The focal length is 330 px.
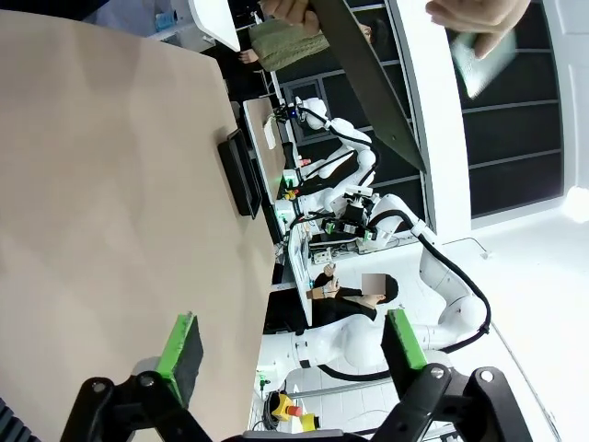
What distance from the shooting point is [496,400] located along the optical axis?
75mm

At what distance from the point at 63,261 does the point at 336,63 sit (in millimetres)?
4644

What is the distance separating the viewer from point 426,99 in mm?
4062

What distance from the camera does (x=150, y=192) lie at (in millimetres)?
363

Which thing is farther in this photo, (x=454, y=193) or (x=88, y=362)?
(x=454, y=193)

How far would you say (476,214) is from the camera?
4.87 meters

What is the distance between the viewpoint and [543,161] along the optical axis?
4.47m

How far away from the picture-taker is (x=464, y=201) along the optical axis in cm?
461.9

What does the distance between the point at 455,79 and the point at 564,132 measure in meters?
2.45

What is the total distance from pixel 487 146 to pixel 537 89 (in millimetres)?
1397

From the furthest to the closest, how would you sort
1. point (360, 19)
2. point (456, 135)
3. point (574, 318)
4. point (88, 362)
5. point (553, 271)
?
1. point (456, 135)
2. point (360, 19)
3. point (553, 271)
4. point (574, 318)
5. point (88, 362)

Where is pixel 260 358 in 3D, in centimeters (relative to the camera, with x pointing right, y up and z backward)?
(-9.4, -37.8, -89.9)

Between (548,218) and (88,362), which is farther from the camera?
(548,218)

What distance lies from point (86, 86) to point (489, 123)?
529.7 cm

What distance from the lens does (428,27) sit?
365.9 centimetres

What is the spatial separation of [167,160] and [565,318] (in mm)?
4016

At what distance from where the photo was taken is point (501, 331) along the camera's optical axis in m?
2.94

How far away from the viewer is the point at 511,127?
4277 mm

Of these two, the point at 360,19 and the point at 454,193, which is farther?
the point at 454,193

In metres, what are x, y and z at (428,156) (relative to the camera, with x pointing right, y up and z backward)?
(1.900, 0.987, -4.385)

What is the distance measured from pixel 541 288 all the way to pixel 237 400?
13.696 ft

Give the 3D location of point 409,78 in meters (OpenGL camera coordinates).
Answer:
(1.589, 2.014, -4.074)

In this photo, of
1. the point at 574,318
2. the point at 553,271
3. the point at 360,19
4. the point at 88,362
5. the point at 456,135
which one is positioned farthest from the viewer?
the point at 456,135
